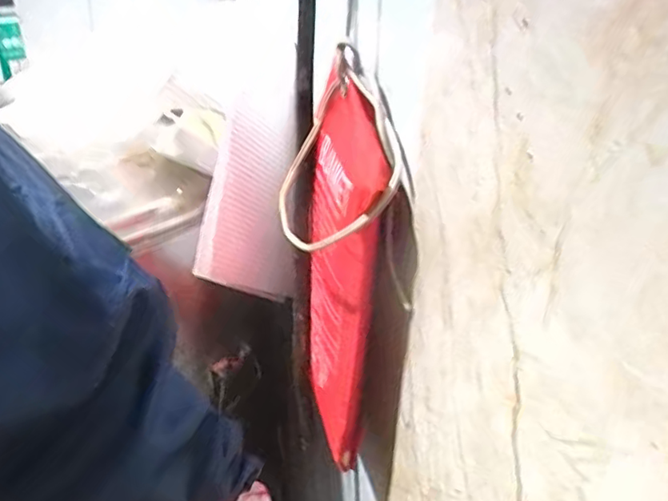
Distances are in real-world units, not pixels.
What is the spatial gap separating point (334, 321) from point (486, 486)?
17.3 cm

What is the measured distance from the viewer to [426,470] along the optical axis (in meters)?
0.425

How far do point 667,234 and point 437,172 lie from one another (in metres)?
0.169

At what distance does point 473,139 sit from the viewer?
309 millimetres

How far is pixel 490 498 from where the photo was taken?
33.7 centimetres

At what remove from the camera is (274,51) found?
98.8cm

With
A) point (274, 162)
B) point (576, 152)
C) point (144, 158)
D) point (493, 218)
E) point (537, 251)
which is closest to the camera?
point (576, 152)

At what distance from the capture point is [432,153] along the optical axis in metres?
0.362

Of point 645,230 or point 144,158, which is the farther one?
point 144,158

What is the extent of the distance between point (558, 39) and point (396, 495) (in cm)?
39.5

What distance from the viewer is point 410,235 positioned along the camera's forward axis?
403 mm

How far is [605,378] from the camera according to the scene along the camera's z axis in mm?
233

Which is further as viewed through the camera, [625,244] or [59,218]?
[59,218]

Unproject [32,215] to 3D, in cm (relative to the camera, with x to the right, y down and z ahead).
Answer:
(-13.7, -1.6, 26.0)

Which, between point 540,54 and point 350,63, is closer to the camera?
point 540,54

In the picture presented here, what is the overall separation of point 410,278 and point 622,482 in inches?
7.94

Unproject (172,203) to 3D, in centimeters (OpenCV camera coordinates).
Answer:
(-16.2, -4.7, 58.1)

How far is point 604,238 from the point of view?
0.228m

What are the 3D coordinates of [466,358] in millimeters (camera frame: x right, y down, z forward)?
(78, 64, 346)

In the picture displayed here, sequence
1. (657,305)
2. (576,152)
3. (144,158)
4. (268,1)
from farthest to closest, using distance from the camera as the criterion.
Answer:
(268,1)
(144,158)
(576,152)
(657,305)

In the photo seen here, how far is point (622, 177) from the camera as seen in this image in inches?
8.55

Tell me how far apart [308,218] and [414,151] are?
0.154m

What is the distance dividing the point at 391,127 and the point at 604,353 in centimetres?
23.3
